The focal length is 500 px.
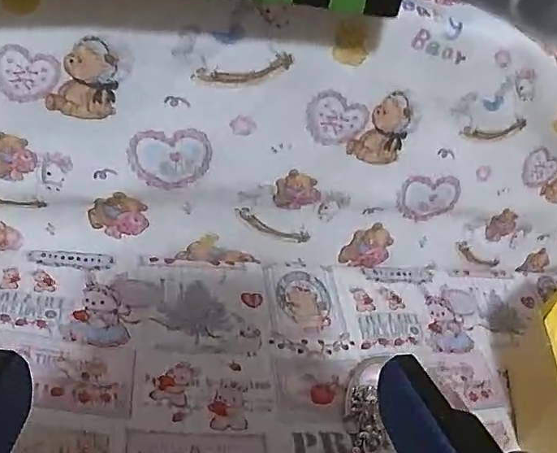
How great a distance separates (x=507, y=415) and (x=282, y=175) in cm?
15.9

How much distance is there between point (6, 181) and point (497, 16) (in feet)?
0.82

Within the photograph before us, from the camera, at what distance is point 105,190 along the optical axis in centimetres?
22.0

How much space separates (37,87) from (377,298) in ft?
0.63

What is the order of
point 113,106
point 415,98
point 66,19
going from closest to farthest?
point 66,19
point 113,106
point 415,98

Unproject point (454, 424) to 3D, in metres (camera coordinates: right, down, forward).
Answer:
(0.035, 0.037, 0.086)

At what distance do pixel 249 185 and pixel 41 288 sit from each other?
0.11m

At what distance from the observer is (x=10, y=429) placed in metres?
0.09

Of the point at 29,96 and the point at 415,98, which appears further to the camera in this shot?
the point at 415,98

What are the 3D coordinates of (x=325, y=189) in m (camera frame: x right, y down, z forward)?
(0.023, -0.018, 0.237)

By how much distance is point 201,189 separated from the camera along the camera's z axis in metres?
0.23

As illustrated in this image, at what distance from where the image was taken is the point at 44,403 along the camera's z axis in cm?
16.8

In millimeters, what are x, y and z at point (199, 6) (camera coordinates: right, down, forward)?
(-28, -83, 174)

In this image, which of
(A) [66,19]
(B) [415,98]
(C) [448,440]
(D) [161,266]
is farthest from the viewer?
(D) [161,266]

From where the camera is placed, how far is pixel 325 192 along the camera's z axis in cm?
23.8

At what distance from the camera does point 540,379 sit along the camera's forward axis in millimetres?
198

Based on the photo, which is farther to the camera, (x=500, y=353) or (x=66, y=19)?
(x=500, y=353)

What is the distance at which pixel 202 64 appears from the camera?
19.0 cm

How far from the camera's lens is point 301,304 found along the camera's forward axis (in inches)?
9.62

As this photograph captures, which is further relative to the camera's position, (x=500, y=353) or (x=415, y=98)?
(x=500, y=353)

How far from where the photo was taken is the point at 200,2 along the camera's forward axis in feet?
0.57

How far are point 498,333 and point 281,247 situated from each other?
0.434 feet

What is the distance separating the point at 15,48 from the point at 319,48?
0.400ft
